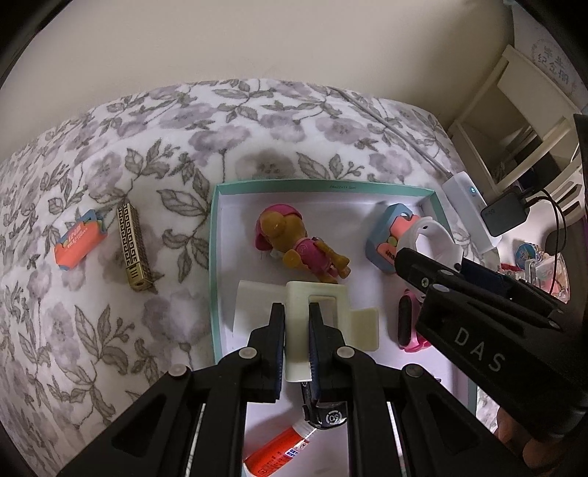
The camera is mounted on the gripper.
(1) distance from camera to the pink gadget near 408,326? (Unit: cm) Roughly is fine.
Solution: 16 cm
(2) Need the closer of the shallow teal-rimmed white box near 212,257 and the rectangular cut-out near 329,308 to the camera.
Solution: The rectangular cut-out
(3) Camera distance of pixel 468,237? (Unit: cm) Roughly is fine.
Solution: 24 cm
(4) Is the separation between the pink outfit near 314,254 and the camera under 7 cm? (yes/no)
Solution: No
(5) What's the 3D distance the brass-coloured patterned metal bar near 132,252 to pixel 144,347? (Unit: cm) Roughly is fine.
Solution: 8 cm
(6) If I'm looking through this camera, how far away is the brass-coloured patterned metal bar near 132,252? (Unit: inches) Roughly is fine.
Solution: 6 in
